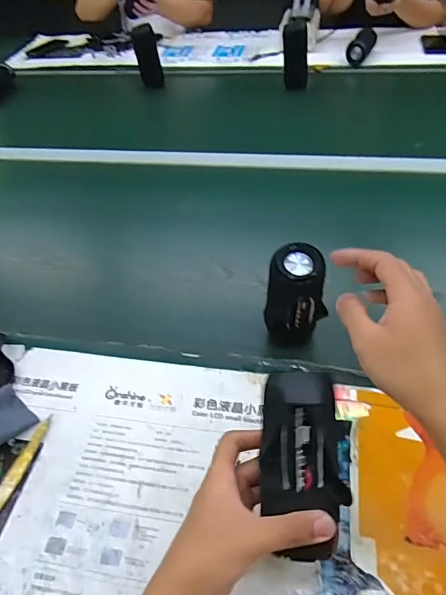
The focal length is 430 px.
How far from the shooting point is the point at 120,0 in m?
1.52

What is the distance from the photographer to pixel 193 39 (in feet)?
5.13

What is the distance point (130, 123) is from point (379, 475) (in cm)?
119.5

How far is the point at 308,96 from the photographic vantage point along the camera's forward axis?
4.166 ft

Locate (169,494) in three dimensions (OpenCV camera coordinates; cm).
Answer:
(-5.8, 21.1, 46.0)

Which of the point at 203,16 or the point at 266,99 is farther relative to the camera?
the point at 203,16

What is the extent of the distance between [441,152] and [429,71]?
23.6 centimetres

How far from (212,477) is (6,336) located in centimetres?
38.3

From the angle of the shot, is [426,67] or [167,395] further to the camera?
[426,67]

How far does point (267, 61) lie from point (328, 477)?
132.4 cm

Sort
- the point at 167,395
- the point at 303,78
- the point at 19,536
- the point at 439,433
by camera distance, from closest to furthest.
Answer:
1. the point at 439,433
2. the point at 19,536
3. the point at 167,395
4. the point at 303,78

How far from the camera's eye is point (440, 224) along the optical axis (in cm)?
95.4

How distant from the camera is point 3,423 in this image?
0.50m

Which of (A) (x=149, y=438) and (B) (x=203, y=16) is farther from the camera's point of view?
(B) (x=203, y=16)

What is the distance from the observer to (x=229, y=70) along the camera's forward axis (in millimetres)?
1315

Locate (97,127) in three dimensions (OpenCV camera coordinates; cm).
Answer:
(-38.9, -52.5, 132.8)

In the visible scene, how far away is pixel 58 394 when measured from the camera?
1.806 ft

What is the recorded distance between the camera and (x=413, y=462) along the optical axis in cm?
45.7

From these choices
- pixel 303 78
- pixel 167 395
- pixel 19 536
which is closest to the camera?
pixel 19 536

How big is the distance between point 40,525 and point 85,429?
0.349 ft

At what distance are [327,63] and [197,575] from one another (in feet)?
4.42

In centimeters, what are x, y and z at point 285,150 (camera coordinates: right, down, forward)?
(19.1, -44.9, 131.1)

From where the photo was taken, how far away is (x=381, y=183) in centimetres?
97.6
